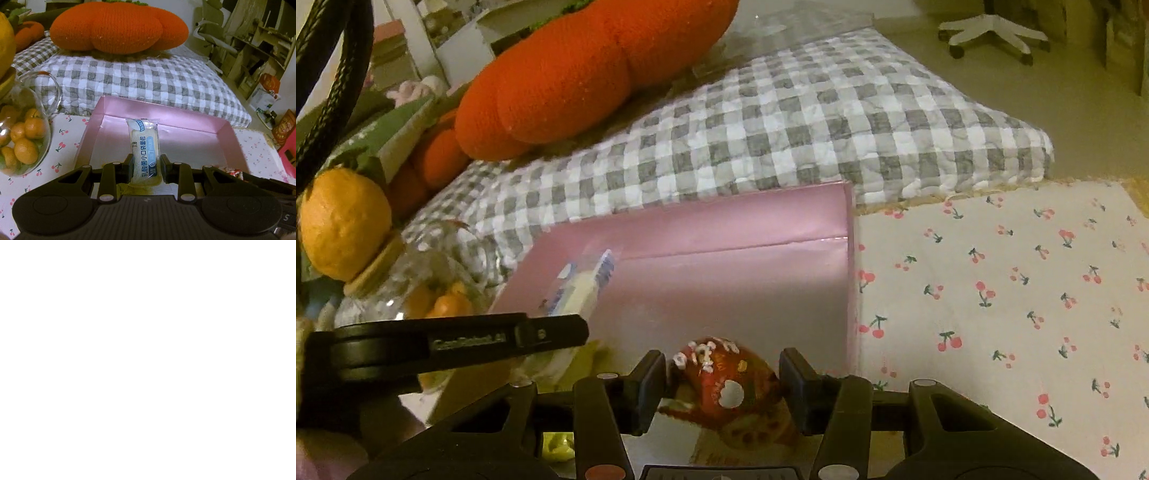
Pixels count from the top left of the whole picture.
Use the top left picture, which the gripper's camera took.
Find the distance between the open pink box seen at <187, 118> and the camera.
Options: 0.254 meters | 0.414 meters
0.254 meters

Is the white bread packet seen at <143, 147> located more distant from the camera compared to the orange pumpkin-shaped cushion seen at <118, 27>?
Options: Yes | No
No

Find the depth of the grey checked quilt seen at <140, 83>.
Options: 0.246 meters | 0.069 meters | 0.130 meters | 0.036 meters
0.246 meters

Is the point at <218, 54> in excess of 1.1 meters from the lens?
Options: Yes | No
Yes

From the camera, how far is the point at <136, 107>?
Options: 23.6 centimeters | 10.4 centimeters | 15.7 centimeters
23.6 centimeters

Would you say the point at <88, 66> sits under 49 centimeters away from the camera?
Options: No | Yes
Yes

